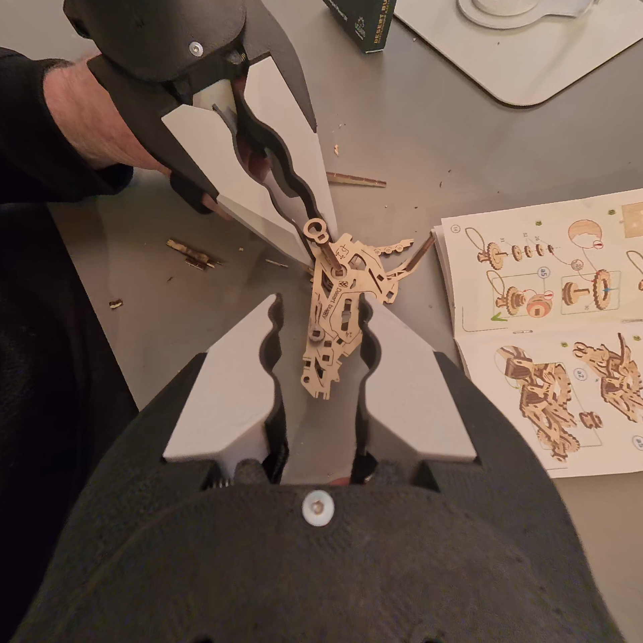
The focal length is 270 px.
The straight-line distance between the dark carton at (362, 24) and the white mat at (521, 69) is 14.9 cm.
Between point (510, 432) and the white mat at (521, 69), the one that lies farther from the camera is the white mat at (521, 69).
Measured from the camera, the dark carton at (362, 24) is 24.8 cm away.
